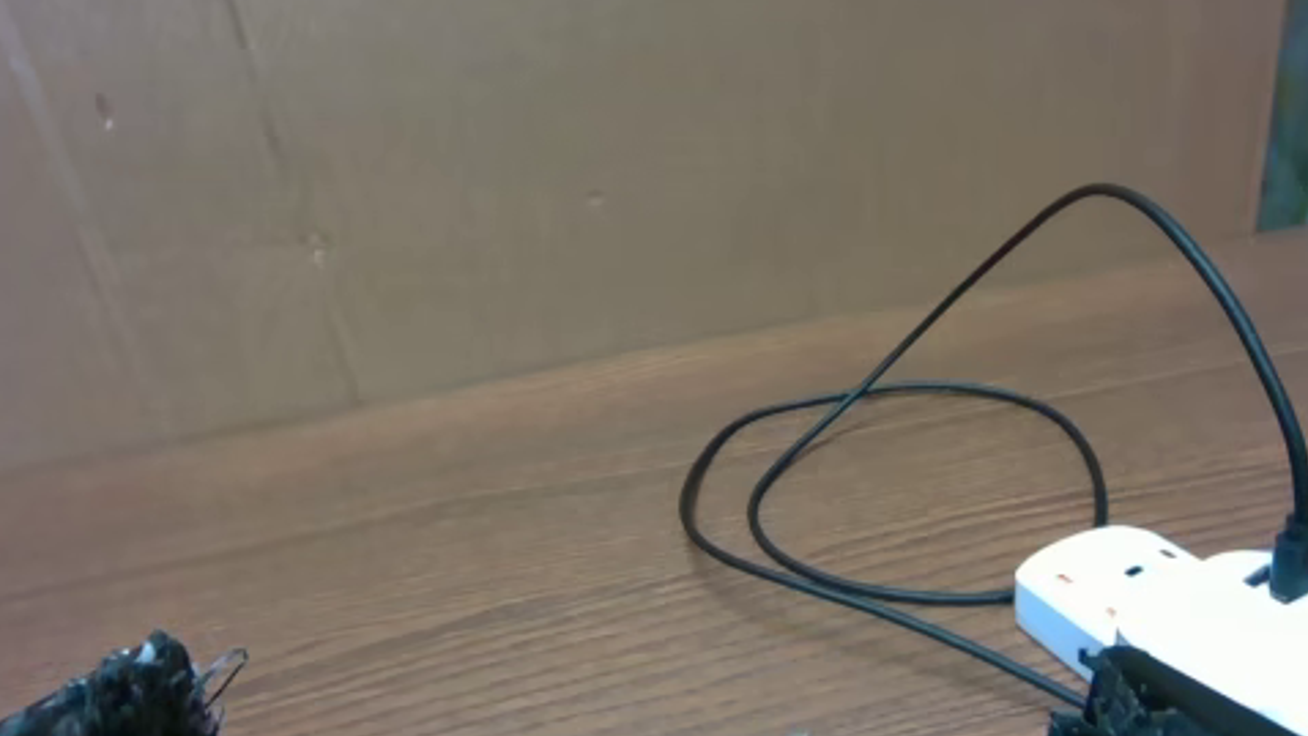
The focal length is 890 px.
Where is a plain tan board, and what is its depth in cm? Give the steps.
Location: (679, 105)
Opposite edges: (285, 136), (1262, 136)
Size in pixels = 1262 - 285 = 977 px
Actual size ≈ 66.8 cm
Depth = focal length × actual size / size in pixels = 890 × 66.8 / 977 = 60.9 cm
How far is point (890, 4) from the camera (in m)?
0.57
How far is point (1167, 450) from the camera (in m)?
0.42
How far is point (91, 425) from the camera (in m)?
0.64
